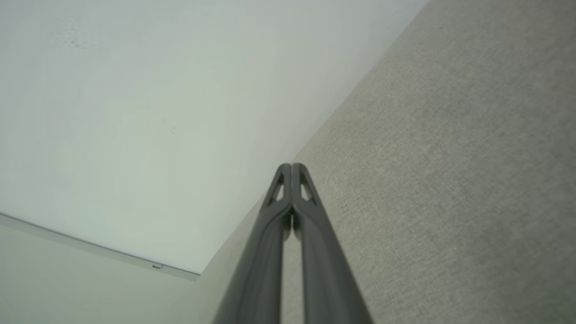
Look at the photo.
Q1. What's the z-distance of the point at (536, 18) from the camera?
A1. 0.157 meters

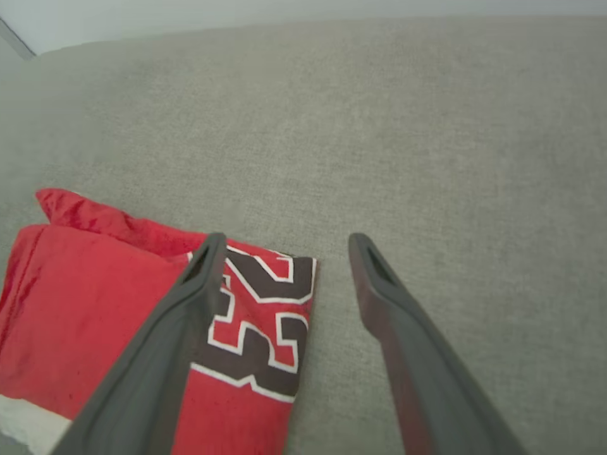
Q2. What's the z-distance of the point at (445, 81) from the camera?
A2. 0.267 meters

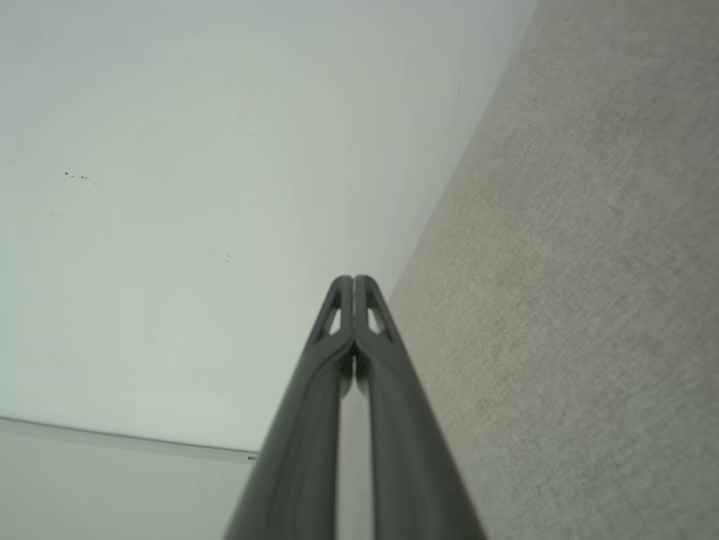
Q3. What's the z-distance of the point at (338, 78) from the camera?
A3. 0.502 meters

